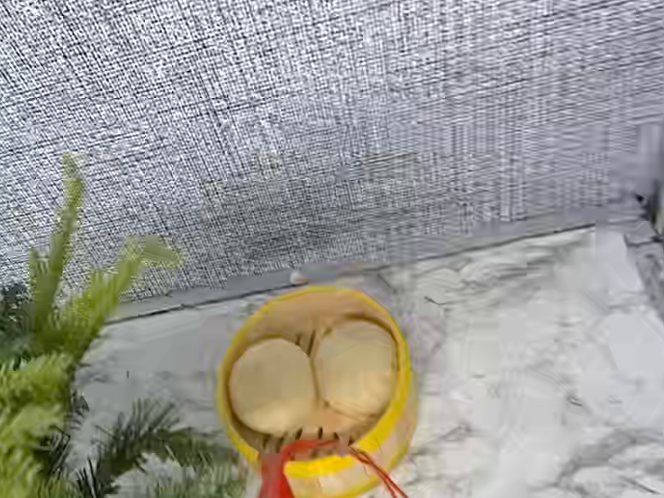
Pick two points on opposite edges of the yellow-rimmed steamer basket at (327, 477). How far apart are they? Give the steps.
True size ≈ 16.6 cm
Edge pixels: (219, 374), (413, 380)
Size in the image = sqrt((413 - 219)^2 + (380 - 374)^2) = 194 px
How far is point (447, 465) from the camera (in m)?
0.463
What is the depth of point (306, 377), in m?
0.475
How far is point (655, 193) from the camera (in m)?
0.530
